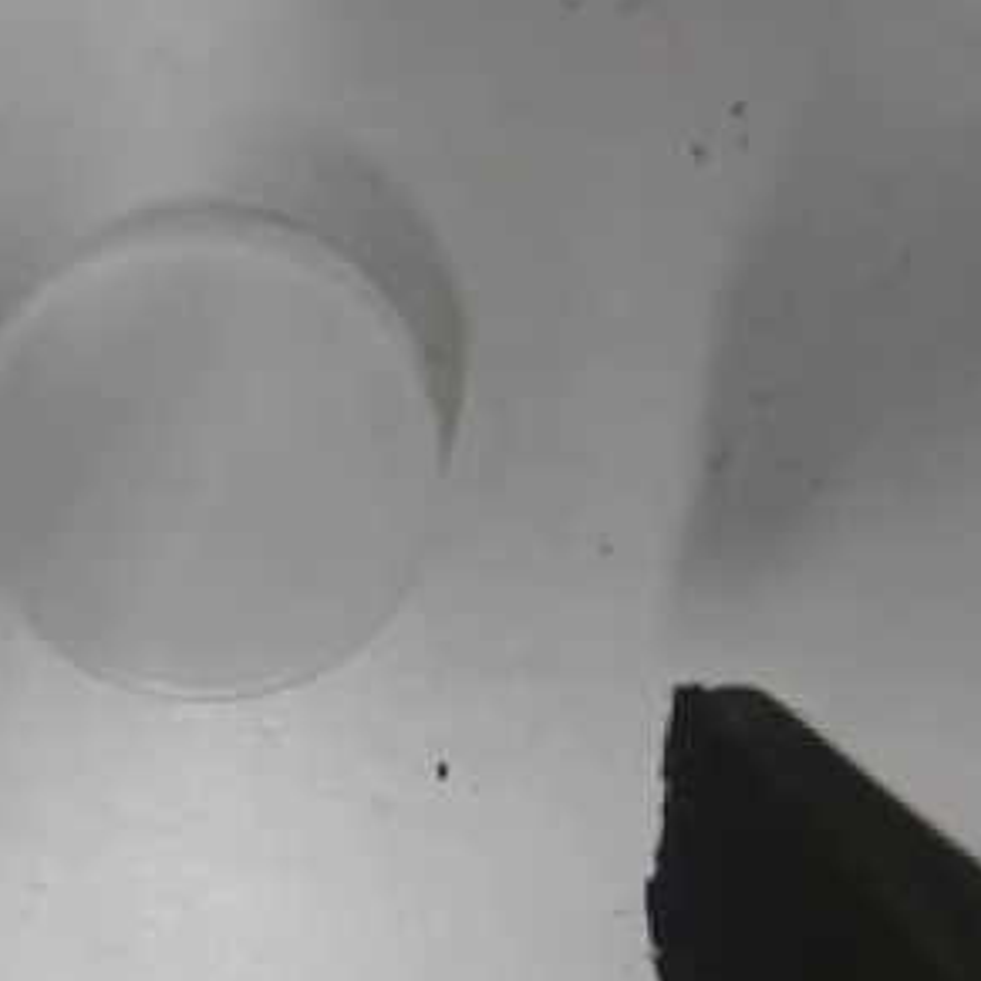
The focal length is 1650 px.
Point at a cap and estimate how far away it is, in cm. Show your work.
Location: (207, 450)
Opposite edges: (39, 628), (375, 291)
Span in pixels = sqrt((375 - 39)^2 + (628 - 291)^2) = 476 px
Real span ≈ 4.1 cm
Distance = focal length * real span / span in pixels = 1650 * 4.1 / 476 = 14.2 cm
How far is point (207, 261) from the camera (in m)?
0.134
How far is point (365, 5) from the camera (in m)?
0.128
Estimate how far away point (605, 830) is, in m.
0.147
